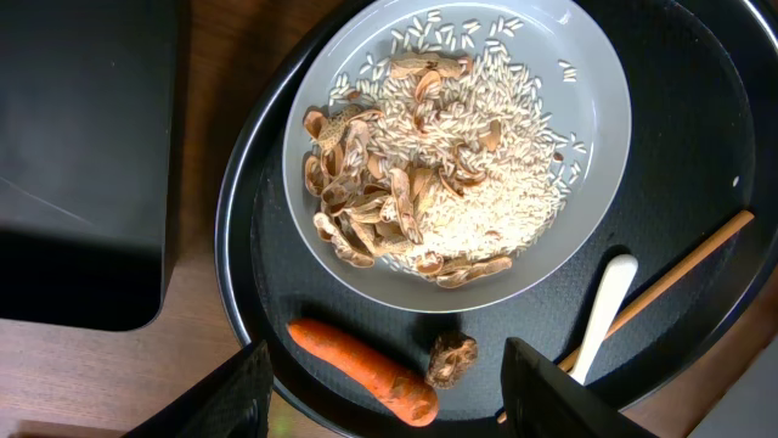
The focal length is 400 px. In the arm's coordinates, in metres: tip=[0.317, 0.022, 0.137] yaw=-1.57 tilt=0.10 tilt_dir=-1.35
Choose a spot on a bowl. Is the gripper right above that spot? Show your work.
Bowl: at (561, 38)
Going straight down, the gripper lands at: (364, 181)
Offset right in the image ~ 0.100 m
Offset up in the image ~ 0.072 m
Image right, in the arm's axes = (cos(yaw), sin(yaw)) = (cos(-1.57), sin(-1.57)) = (0.001, -1.000)
Image up, in the arm's axes = (-sin(yaw), cos(yaw)) = (1.000, 0.001)
Move = offset right * image right + offset up * image up = 0.100 * (0.001, -1.000) + 0.072 * (1.000, 0.001) = (0.072, -0.100) m
New position = tip + move = (0.317, 0.022) + (0.072, -0.100) = (0.389, -0.078) m
Distance to move = sqrt(0.072**2 + (-0.100)**2) = 0.123 m
Lined up (within 0.02 m)? 0.123 >= 0.02, so no
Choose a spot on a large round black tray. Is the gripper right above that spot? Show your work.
Large round black tray: at (695, 46)
Going straight down, the gripper lands at: (364, 181)
Offset right in the image ~ 0.183 m
Offset up in the image ~ 0.069 m
Image right, in the arm's axes = (cos(yaw), sin(yaw)) = (cos(-1.57), sin(-1.57)) = (0.001, -1.000)
Image up, in the arm's axes = (-sin(yaw), cos(yaw)) = (1.000, 0.001)
Move = offset right * image right + offset up * image up = 0.183 * (0.001, -1.000) + 0.069 * (1.000, 0.001) = (0.069, -0.183) m
New position = tip + move = (0.317, 0.022) + (0.069, -0.183) = (0.386, -0.161) m
Distance to move = sqrt(0.069**2 + (-0.183)**2) = 0.196 m
Lined up (within 0.02 m)? 0.196 >= 0.02, so no
